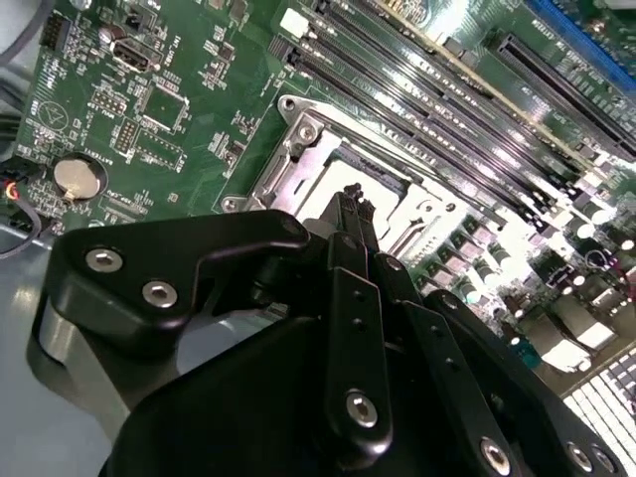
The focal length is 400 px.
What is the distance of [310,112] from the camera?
16.8 cm

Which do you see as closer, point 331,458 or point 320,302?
point 331,458

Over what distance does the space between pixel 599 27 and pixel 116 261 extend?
0.575ft

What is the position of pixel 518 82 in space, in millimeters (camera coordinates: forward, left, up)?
(169, -88, 66)

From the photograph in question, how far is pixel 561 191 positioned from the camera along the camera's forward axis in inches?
7.18

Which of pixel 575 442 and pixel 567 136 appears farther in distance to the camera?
pixel 567 136

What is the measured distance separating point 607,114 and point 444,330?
0.464ft

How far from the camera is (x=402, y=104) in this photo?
0.17m

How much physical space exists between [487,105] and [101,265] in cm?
16.5

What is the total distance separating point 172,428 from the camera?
0.06 meters

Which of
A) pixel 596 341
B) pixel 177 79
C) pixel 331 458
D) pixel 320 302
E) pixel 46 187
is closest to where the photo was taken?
pixel 331 458

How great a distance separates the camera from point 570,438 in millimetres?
79

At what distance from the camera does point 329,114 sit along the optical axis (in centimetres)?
17.1

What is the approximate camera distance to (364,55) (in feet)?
0.52

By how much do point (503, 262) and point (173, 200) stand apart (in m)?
0.17

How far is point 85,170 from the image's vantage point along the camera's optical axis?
17.6 cm

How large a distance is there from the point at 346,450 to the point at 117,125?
16.7 centimetres

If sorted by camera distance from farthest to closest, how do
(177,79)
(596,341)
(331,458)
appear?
(596,341) → (177,79) → (331,458)

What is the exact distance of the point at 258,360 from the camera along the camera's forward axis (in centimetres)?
7.5

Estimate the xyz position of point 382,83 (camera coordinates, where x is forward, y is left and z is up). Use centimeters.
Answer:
(16.5, -2.8, 6.4)

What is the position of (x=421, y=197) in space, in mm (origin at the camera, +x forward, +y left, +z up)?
(189, -50, 18)

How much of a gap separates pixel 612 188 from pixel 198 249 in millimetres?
209

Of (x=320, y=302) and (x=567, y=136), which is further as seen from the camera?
(x=567, y=136)
